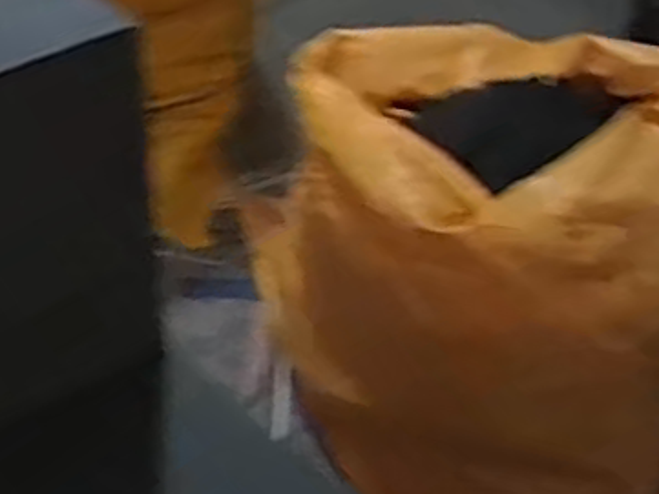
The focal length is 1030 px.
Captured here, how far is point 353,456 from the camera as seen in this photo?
1615 mm

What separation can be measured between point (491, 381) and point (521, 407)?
0.06 metres

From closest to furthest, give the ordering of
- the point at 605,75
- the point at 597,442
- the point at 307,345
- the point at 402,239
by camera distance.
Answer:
the point at 402,239
the point at 597,442
the point at 605,75
the point at 307,345

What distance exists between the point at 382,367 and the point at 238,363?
424mm

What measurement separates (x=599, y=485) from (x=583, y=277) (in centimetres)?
35.9

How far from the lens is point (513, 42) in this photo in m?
1.84

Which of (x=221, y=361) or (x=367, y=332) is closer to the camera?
(x=367, y=332)

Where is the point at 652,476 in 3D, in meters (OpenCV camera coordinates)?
(0.500, 0.356, 1.602)

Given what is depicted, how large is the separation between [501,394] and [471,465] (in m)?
0.13

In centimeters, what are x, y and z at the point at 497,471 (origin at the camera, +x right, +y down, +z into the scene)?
(25.6, 34.2, 157.3)

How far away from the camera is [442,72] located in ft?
6.12

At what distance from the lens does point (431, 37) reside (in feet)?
5.89

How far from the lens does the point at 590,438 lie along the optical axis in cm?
155.4

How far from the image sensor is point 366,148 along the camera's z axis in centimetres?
151.5

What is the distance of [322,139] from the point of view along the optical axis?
161.9cm

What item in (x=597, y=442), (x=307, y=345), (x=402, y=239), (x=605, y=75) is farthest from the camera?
(x=307, y=345)

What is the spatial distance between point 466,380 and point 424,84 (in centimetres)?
61.0

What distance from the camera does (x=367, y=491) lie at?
1.64 m

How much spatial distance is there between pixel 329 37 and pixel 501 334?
0.63 metres

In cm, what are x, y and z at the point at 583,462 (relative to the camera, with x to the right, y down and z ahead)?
(38.5, 32.7, 157.1)

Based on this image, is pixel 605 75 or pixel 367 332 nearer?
pixel 367 332

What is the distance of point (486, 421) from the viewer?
1.54 metres

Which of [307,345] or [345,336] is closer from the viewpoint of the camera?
[345,336]
